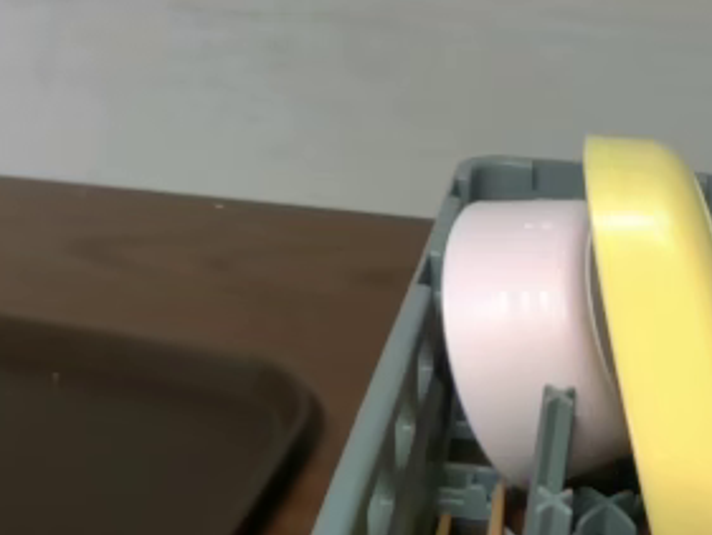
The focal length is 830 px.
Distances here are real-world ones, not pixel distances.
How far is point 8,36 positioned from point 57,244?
169mm

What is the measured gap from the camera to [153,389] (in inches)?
16.91

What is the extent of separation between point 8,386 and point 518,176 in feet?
0.909

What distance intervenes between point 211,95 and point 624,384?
53.3 cm

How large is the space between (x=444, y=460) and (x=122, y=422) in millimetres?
160

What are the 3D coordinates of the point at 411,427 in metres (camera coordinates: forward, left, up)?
(0.286, -0.020, -0.056)

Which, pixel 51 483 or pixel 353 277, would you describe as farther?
pixel 353 277

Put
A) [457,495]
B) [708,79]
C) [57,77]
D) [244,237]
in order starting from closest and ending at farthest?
[457,495], [708,79], [244,237], [57,77]

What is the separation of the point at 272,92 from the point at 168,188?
12.0cm

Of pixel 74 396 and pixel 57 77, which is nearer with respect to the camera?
pixel 74 396

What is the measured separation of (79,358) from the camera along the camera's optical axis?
452mm

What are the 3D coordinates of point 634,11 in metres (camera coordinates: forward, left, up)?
(0.525, -0.181, 0.166)

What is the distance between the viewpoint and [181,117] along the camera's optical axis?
2.093ft

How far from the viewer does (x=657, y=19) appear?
52.4cm

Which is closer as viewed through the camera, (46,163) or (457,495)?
(457,495)

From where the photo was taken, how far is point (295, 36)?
0.590 m

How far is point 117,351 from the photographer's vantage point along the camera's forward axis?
45.0cm

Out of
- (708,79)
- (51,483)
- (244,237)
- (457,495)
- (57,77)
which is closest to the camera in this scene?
(457,495)

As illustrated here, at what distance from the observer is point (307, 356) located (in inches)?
17.94

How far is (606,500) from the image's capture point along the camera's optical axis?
0.313 metres

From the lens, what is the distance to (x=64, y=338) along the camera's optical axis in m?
0.461

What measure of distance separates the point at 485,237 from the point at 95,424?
0.218m

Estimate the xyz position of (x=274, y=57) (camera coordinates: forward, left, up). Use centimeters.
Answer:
(60.0, 5.3, 14.4)
